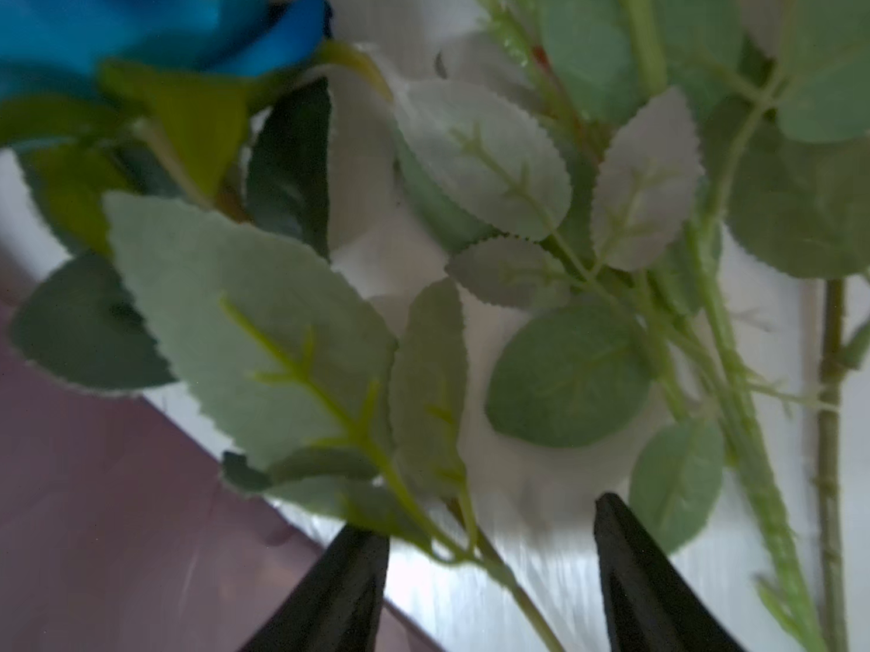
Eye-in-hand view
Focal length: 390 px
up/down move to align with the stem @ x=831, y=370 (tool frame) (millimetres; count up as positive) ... +25
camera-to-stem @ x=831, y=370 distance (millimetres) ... 102
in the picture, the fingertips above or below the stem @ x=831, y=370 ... below
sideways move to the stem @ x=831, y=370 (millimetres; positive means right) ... +90
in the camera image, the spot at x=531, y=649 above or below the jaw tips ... below
